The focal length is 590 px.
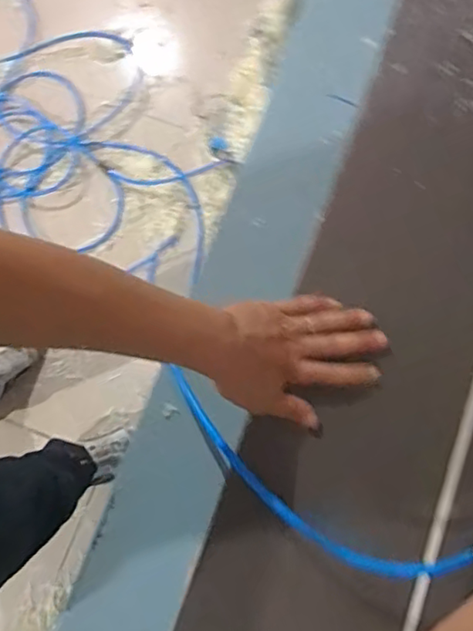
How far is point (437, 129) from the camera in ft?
1.986

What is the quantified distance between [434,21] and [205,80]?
36.45 inches

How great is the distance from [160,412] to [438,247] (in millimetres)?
343

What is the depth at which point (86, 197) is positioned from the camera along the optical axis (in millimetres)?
1453

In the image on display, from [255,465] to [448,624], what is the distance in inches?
7.98

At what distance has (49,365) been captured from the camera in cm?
143.2

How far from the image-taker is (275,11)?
1272mm

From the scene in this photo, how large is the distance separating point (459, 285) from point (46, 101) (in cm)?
123.5

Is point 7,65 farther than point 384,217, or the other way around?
point 7,65

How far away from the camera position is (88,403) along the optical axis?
141.4cm

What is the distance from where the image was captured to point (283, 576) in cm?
56.3

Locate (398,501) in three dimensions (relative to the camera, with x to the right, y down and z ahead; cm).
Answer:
(15.3, 17.2, 56.4)

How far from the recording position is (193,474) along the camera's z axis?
62.8 centimetres

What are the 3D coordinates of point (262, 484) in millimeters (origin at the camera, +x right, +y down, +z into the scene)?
(26, 155, 567)

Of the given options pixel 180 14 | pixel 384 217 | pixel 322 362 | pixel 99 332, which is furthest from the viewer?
pixel 180 14

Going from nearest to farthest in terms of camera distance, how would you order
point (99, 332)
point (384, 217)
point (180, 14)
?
point (99, 332) → point (384, 217) → point (180, 14)

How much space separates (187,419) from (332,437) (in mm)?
152

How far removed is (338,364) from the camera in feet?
1.862

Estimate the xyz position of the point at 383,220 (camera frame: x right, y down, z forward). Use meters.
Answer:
(0.162, -0.105, 0.631)

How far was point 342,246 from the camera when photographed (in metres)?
0.644

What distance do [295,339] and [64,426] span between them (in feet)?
3.232

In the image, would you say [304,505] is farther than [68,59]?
No

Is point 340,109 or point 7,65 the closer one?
point 340,109
